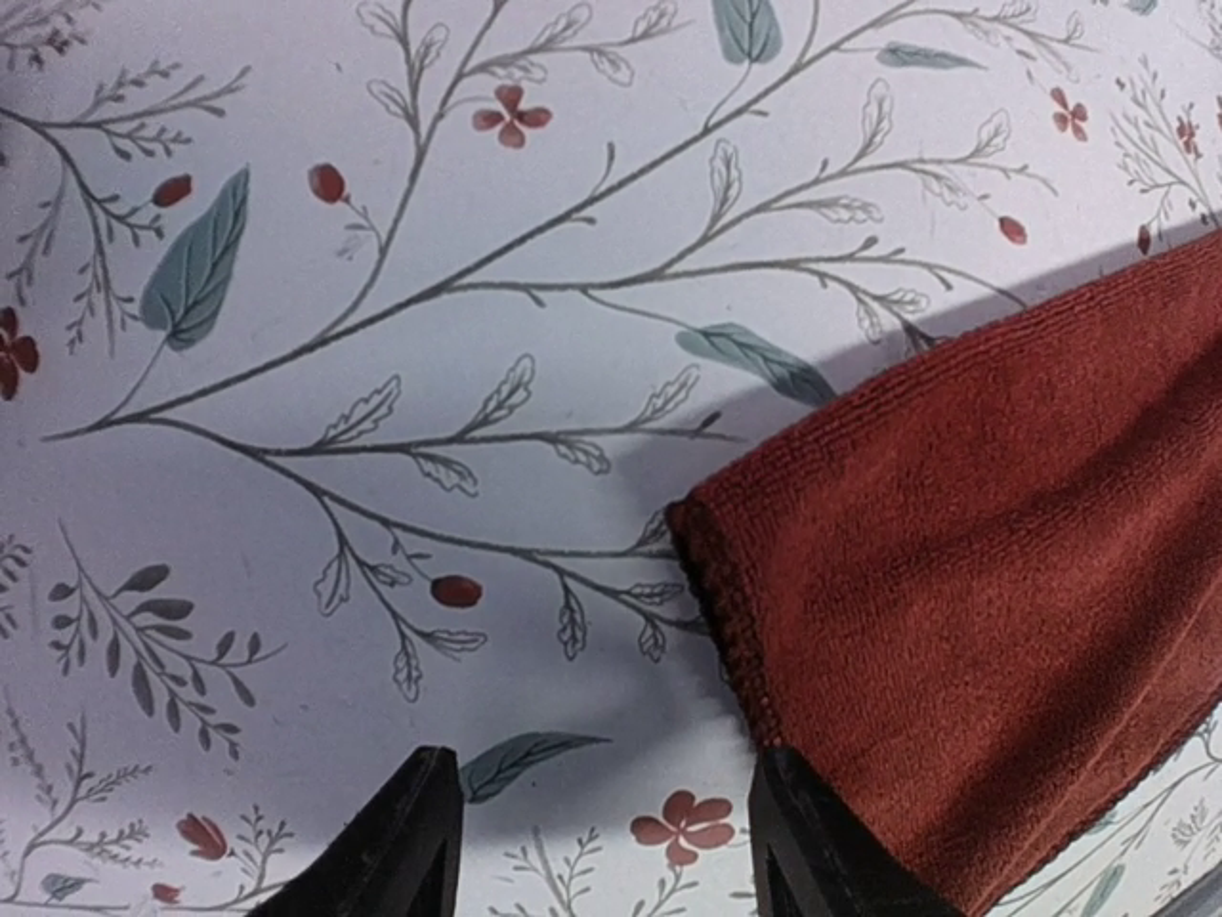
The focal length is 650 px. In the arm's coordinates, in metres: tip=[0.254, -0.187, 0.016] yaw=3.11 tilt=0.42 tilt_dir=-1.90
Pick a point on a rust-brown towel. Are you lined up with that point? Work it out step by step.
Rust-brown towel: pixel (957, 577)
Spot straight below the gripper: (597, 740)
Gap right in the image ≈ 0.065 m
Gap up in the image ≈ 0.028 m
Image right, in the arm's axes = (cos(yaw), sin(yaw)) = (cos(3.11), sin(3.11)) = (-1.000, 0.032)
Image up, in the arm's axes = (-sin(yaw), cos(yaw)) = (-0.032, -1.000)
Move = gap right × image right + gap up × image up = 0.065 × (-1.000, 0.032) + 0.028 × (-0.032, -1.000) = (-0.066, -0.026) m
Target = tip + move = (0.254, -0.187) + (-0.066, -0.026) = (0.188, -0.213) m
Length of the move = √((-0.066)² + (-0.026)²) = 0.071 m
Lined up (within 0.02 m)? 0.071 ≥ 0.02, so no
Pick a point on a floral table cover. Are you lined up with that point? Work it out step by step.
Floral table cover: pixel (396, 295)
Spot straight below the gripper: (597, 740)
Gap right in the image ≈ -0.032 m
Gap up in the image ≈ 0.077 m
Image right, in the arm's axes = (cos(yaw), sin(yaw)) = (cos(3.11), sin(3.11)) = (-1.000, 0.032)
Image up, in the arm's axes = (-sin(yaw), cos(yaw)) = (-0.032, -1.000)
Move = gap right × image right + gap up × image up = -0.032 × (-1.000, 0.032) + 0.077 × (-0.032, -1.000) = (0.030, -0.078) m
Target = tip + move = (0.254, -0.187) + (0.030, -0.078) = (0.284, -0.265) m
Length of the move = √(0.030² + (-0.078)²) = 0.084 m
Lined up (within 0.02 m)? 0.084 ≥ 0.02, so no
